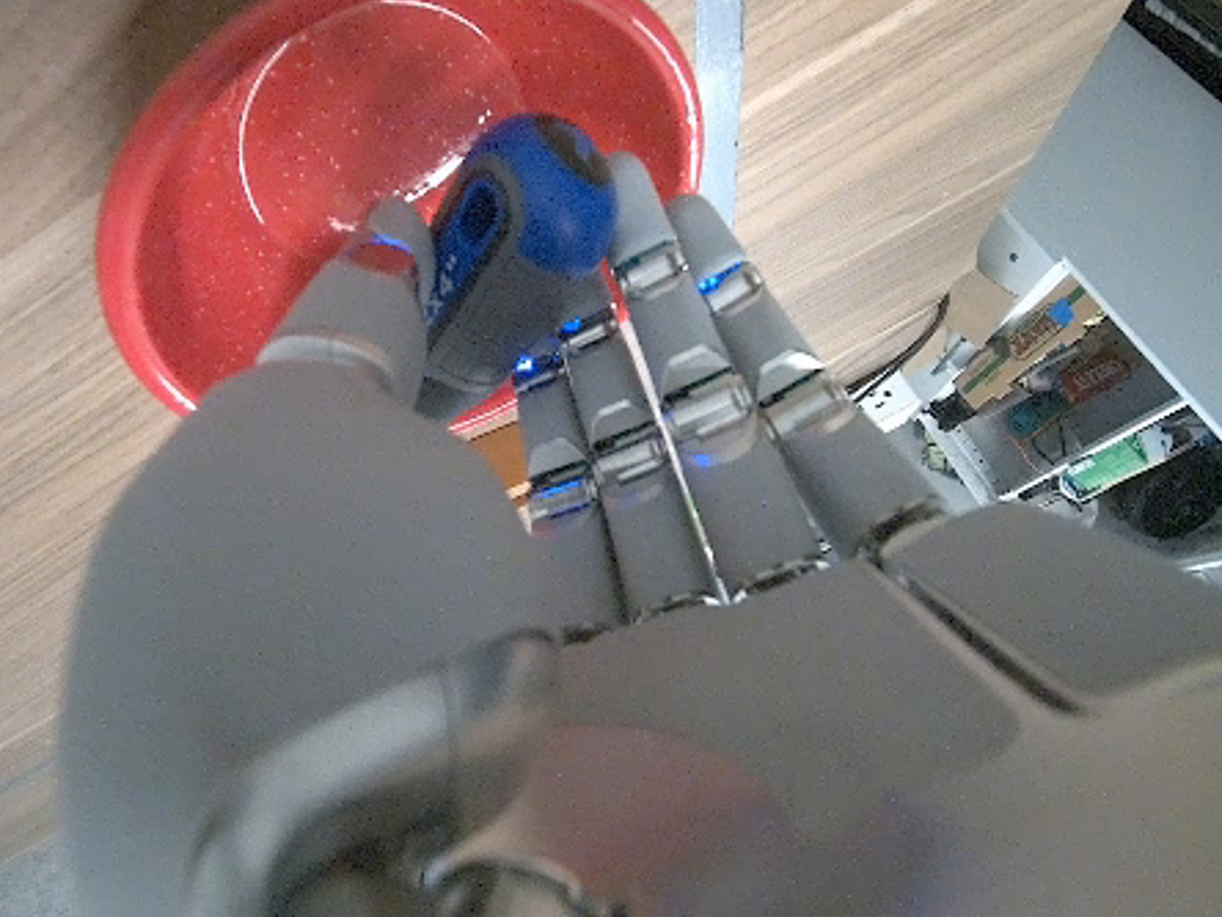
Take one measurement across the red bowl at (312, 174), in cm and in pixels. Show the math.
Physical size ≈ 12.6 cm
Edge pixels: (96, 260), (653, 14)
Apparent size = √((653 − 96)² + (260 − 14)²) = 609 px
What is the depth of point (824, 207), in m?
0.330
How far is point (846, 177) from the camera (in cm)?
31.5
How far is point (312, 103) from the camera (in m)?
0.171
